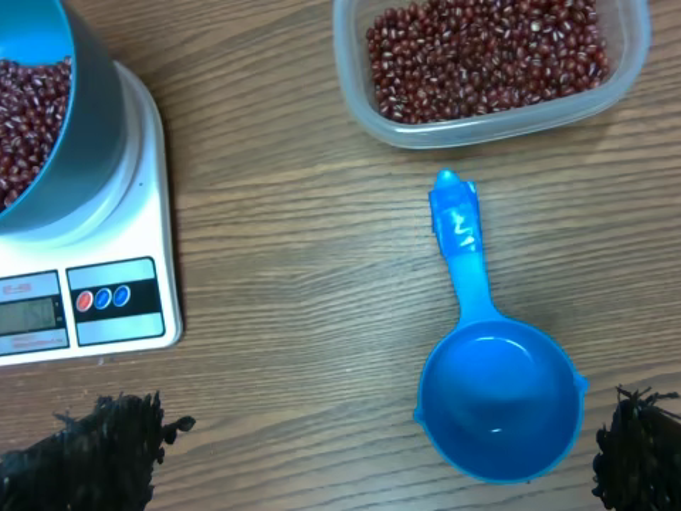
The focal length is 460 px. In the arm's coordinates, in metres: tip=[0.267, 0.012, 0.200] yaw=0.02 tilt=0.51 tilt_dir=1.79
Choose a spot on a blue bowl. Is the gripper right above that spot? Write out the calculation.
Blue bowl: at (30, 33)
Where the gripper would land: (424, 330)
Gap right in the picture ≈ -0.256 m
Gap up in the picture ≈ 0.194 m
Picture right, in the arm's axes = (cos(yaw), sin(yaw)) = (cos(0.02), sin(0.02)) = (1.000, 0.020)
Picture up, in the arm's axes = (-sin(yaw), cos(yaw)) = (-0.020, 1.000)
Move = gap right × picture right + gap up × picture up = -0.256 × (1.000, 0.020) + 0.194 × (-0.020, 1.000) = (-0.260, 0.189) m
New position = tip + move = (0.267, 0.012) + (-0.260, 0.189) = (0.007, 0.201) m
Distance to move = √((-0.260)² + 0.189²) = 0.321 m
Lined up (within 0.02 m)? 0.321 ≥ 0.02, so no
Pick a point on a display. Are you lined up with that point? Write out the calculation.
Display: at (20, 317)
Where the gripper would land: (424, 330)
Gap right in the picture ≈ -0.287 m
Gap up in the picture ≈ 0.006 m
Picture right, in the arm's axes = (cos(yaw), sin(yaw)) = (cos(0.02), sin(0.02)) = (1.000, 0.020)
Picture up, in the arm's axes = (-sin(yaw), cos(yaw)) = (-0.020, 1.000)
Move = gap right × picture right + gap up × picture up = -0.287 × (1.000, 0.020) + 0.006 × (-0.020, 1.000) = (-0.287, 0.000) m
New position = tip + move = (0.267, 0.012) + (-0.287, 0.000) = (-0.020, 0.012) m
Distance to move = √((-0.287)² + 0.000²) = 0.287 m
Lined up (within 0.02 m)? 0.287 ≥ 0.02, so no
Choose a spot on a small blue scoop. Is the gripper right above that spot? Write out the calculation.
Small blue scoop: at (502, 388)
Where the gripper would land: (424, 330)
Gap right in the picture ≈ 0.048 m
Gap up in the picture ≈ -0.033 m
Picture right, in the arm's axes = (cos(yaw), sin(yaw)) = (cos(0.02), sin(0.02)) = (1.000, 0.020)
Picture up, in the arm's axes = (-sin(yaw), cos(yaw)) = (-0.020, 1.000)
Move = gap right × picture right + gap up × picture up = 0.048 × (1.000, 0.020) + (-0.033) × (-0.020, 1.000) = (0.049, -0.032) m
New position = tip + move = (0.267, 0.012) + (0.049, -0.032) = (0.316, -0.020) m
Distance to move = √(0.049² + (-0.032)²) = 0.059 m
Lined up (within 0.02 m)? 0.059 ≥ 0.02, so no
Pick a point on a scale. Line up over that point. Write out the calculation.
Scale: at (71, 281)
Where the gripper would land: (424, 330)
Gap right in the picture ≈ -0.245 m
Gap up in the picture ≈ 0.031 m
Picture right, in the arm's axes = (cos(yaw), sin(yaw)) = (cos(0.02), sin(0.02)) = (1.000, 0.020)
Picture up, in the arm's axes = (-sin(yaw), cos(yaw)) = (-0.020, 1.000)
Move = gap right × picture right + gap up × picture up = -0.245 × (1.000, 0.020) + 0.031 × (-0.020, 1.000) = (-0.246, 0.026) m
New position = tip + move = (0.267, 0.012) + (-0.246, 0.026) = (0.021, 0.038) m
Distance to move = √((-0.246)² + 0.026²) = 0.247 m
Lined up to begin with (within 0.02 m)? 0.247 ≥ 0.02, so no
